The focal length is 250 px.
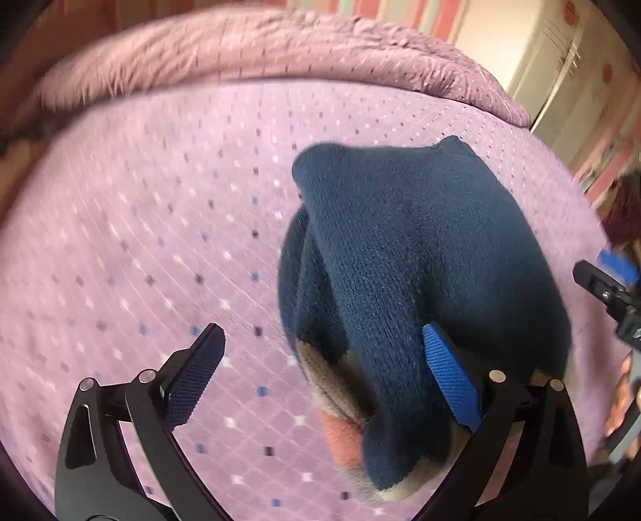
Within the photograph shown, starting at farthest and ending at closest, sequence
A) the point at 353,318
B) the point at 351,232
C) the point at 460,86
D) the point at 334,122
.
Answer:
the point at 460,86, the point at 334,122, the point at 351,232, the point at 353,318

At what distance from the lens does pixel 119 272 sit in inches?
7.70

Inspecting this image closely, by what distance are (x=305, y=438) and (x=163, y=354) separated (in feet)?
0.435

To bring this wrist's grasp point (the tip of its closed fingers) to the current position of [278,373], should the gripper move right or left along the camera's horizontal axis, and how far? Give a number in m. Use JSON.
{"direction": "left", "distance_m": 0.032}

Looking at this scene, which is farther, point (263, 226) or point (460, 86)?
point (460, 86)

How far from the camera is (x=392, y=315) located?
129mm

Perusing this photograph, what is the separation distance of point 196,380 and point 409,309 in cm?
11.3

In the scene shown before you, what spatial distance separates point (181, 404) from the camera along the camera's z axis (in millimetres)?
66

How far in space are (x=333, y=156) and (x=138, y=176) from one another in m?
0.282

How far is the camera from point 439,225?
0.173m

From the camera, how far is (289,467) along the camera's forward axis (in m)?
0.136

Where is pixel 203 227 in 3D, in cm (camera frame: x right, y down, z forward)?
(-12.3, -3.1, 24.0)

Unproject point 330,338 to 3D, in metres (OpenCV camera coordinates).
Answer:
(0.006, 0.049, 0.146)

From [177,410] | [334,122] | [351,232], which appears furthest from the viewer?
[334,122]

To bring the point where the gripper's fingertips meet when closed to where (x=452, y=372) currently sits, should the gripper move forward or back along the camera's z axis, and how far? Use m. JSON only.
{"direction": "back", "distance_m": 0.052}

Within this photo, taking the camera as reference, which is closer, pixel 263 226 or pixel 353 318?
pixel 353 318

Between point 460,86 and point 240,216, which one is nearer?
point 240,216

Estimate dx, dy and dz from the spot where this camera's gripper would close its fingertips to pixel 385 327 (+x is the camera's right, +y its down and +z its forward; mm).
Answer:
(35, 3, -5)

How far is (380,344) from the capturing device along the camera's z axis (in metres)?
0.122

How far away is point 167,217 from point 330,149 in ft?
0.634

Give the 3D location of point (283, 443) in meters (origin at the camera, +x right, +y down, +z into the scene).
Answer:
(-0.028, 0.139, 0.146)

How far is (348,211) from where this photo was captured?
0.563 feet

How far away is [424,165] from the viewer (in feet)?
0.744

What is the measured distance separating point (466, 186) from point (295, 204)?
0.184 metres

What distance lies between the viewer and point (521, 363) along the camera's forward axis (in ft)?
0.389

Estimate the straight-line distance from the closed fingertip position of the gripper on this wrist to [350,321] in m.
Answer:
0.017

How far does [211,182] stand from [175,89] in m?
0.396
